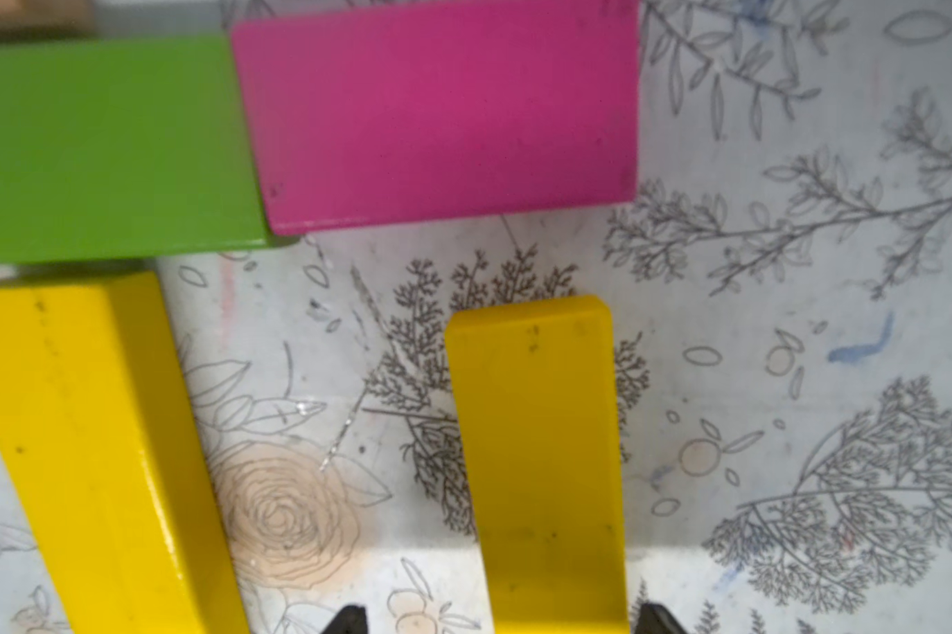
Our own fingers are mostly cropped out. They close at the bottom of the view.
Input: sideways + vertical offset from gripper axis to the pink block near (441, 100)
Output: Move 1.0 centimeters to the left and 9.0 centimeters up.
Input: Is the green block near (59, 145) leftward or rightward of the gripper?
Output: Left, that's it.
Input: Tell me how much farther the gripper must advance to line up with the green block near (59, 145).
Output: 1.6 centimeters from the fingertips.
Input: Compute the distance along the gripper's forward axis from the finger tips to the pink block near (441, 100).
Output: Roughly 1.9 centimeters.
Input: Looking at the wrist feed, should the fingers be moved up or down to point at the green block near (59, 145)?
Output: It's up.
